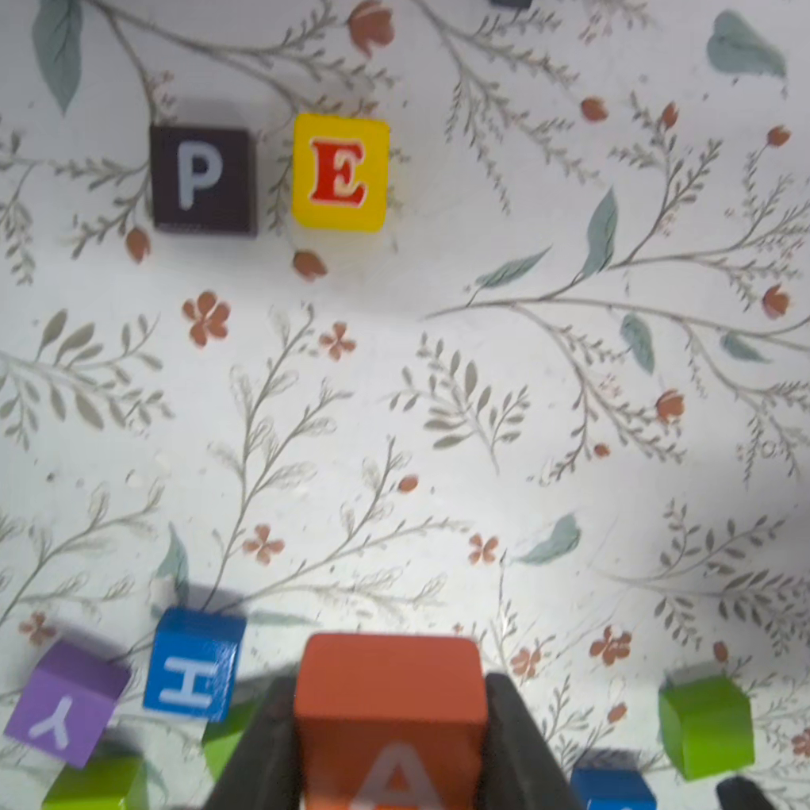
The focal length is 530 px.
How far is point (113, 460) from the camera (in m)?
0.190
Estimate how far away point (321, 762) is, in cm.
8.3
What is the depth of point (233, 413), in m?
0.191
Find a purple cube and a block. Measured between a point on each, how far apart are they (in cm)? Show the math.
Purple cube: at (72, 692), depth ≈ 18.7 cm
Block: at (389, 705), depth ≈ 8.2 cm
Gap across the image ≈ 12.5 cm
Depth gap = 18.7 − 8.2 = 10.5 cm
Straight-line distance = √(gap across the image² + depth gap²) = √(12.5² + 10.5²) = 16.3 cm
